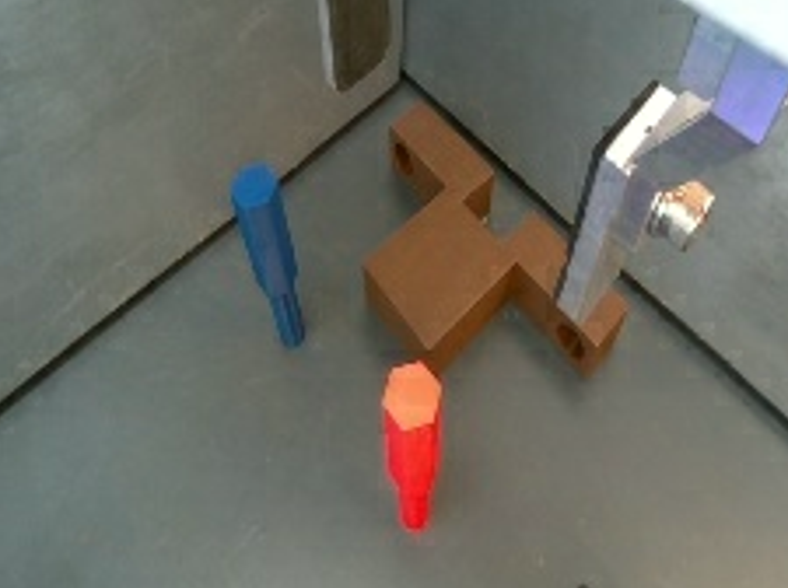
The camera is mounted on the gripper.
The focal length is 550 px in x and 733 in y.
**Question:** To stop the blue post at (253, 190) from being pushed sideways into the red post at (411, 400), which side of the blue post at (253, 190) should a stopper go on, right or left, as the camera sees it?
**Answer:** right

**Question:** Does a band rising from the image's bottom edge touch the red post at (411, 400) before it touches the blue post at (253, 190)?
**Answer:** yes

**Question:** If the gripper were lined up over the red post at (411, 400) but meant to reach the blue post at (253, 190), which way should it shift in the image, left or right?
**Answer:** left

